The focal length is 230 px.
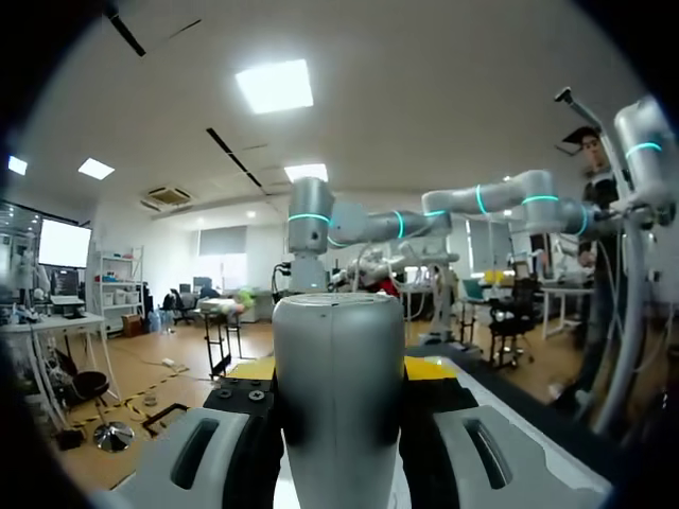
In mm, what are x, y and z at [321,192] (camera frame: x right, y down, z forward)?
(-55, -166, 513)

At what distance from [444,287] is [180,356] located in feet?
10.946

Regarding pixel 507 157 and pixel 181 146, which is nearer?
pixel 181 146

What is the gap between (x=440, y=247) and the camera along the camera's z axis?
216.5 cm

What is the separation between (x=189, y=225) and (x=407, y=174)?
4.934 meters

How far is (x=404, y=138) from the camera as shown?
2364 mm

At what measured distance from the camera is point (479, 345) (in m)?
2.463

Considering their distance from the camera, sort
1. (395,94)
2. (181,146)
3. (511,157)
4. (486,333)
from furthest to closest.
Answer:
1. (486,333)
2. (511,157)
3. (181,146)
4. (395,94)

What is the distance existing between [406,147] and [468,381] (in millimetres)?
2837

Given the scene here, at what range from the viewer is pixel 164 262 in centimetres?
399.7

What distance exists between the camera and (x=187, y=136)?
174.1 centimetres

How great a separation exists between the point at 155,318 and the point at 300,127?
4248 millimetres

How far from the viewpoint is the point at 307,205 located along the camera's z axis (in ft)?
1.625

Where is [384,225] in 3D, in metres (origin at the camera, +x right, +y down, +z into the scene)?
(0.119, -0.112, 0.665)

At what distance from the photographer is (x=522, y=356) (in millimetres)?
1845

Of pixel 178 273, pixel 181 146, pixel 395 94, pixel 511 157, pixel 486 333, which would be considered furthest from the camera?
pixel 178 273

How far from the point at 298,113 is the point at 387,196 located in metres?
2.610

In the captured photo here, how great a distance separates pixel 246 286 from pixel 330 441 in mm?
5097

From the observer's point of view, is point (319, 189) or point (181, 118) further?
point (181, 118)

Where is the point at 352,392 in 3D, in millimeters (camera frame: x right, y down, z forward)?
(3, 44, 67)

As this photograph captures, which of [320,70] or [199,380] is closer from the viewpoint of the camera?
[320,70]

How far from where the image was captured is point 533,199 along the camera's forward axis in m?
0.440

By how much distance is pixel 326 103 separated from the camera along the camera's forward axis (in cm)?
173.6
